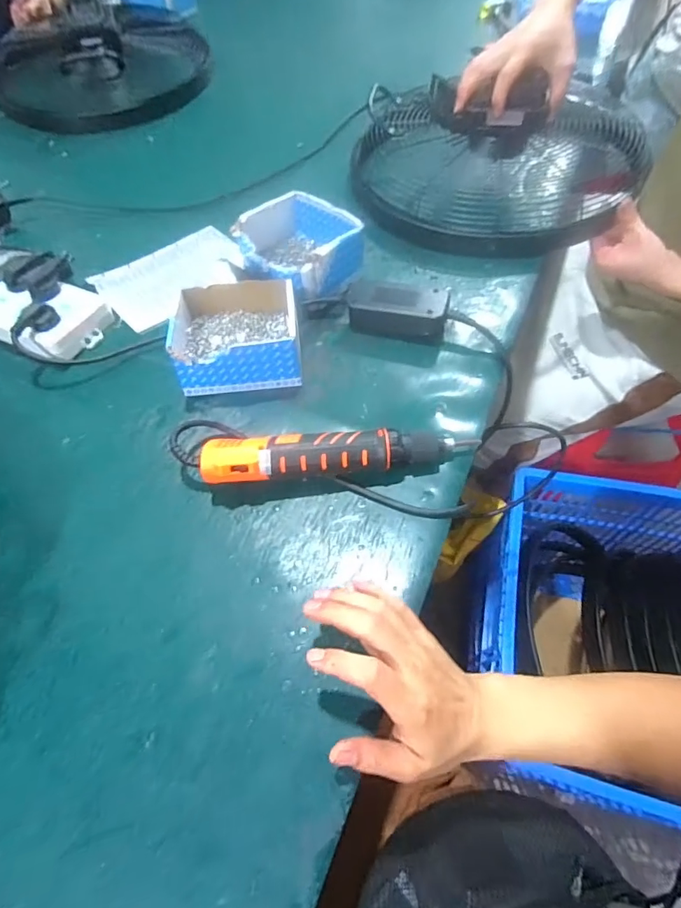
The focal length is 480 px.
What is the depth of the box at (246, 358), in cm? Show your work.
Edge pixels: (166, 340), (300, 340)
Physical size across the view ≈ 15.3 cm
Size in pixels = 300 - 166 = 134 px
Distance = focal length × physical size / size in pixels = 480 × 15.3 / 134 = 54.8 cm
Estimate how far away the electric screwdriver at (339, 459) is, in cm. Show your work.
Edge pixels: (198, 461), (476, 447)
Physical size across the view ≈ 27.0 cm
Size in pixels = √((476 - 198)² + (461 - 447)²) = 278 px
Distance = focal length × physical size / size in pixels = 480 × 27.0 / 278 = 46.6 cm
